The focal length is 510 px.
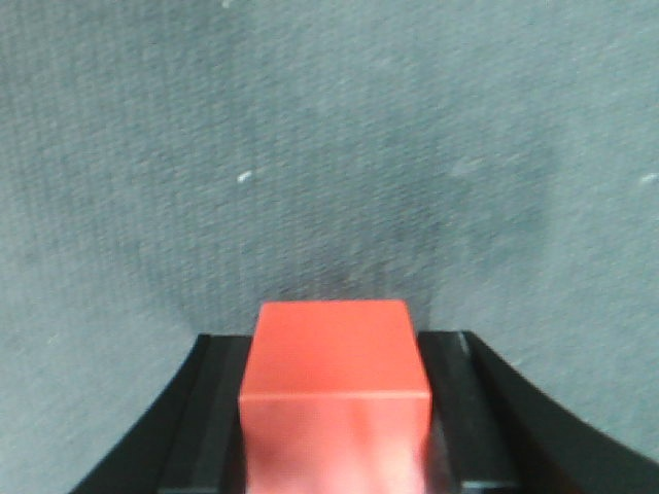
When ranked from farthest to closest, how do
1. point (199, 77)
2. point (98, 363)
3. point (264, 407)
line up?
1. point (98, 363)
2. point (199, 77)
3. point (264, 407)

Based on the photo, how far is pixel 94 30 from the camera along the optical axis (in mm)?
105

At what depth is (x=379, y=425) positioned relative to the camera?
9.1cm

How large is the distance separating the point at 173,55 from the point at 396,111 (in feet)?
0.162

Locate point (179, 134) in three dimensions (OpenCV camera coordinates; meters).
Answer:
(-0.033, -0.021, 0.114)

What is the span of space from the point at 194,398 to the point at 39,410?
7.5 cm

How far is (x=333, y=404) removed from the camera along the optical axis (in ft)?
0.294

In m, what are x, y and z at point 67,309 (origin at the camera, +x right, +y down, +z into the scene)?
(-0.065, 0.020, 0.129)

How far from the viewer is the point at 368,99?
113 millimetres

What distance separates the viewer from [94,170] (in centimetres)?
11.6

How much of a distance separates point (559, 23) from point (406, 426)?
89mm

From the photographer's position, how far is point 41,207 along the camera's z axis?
0.389 ft

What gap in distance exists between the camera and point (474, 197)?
0.123 m

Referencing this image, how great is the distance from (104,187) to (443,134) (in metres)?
0.078

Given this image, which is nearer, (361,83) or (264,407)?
(264,407)

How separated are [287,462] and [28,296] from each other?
78mm

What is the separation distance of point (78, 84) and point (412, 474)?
104 millimetres

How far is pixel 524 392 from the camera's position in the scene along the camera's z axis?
0.288 feet

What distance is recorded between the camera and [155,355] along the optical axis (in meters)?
0.135

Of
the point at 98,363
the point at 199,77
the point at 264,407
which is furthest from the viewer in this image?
the point at 98,363

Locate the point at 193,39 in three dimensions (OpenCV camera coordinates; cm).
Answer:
(-2.8, -4.0, 10.7)

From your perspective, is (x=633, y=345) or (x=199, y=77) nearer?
(x=199, y=77)

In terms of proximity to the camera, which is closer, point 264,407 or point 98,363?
point 264,407
